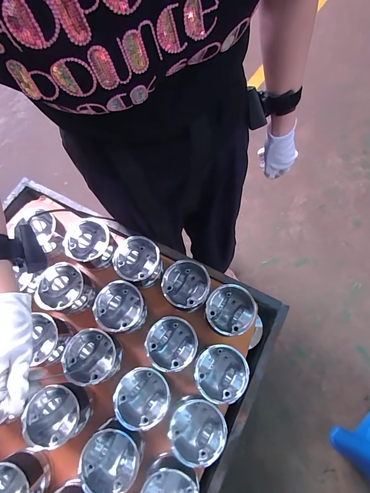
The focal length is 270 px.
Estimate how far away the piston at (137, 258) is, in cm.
59.2
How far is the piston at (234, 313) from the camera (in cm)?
55.6
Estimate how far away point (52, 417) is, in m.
0.453
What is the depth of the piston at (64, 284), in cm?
57.3
